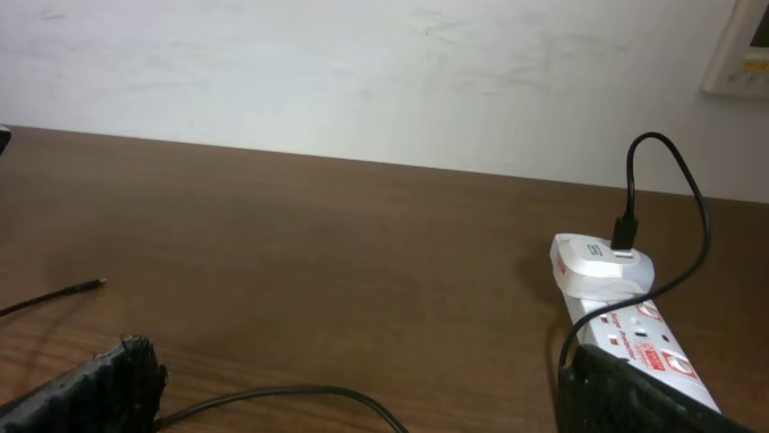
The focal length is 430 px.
Query: Must the jaws be moved left so they line up with the white adapter near (603, 276)? Reply YES or NO.
Result: NO
Query: Camera-to-white adapter near (603, 276) range? I need it in millimeters.
Result: 331
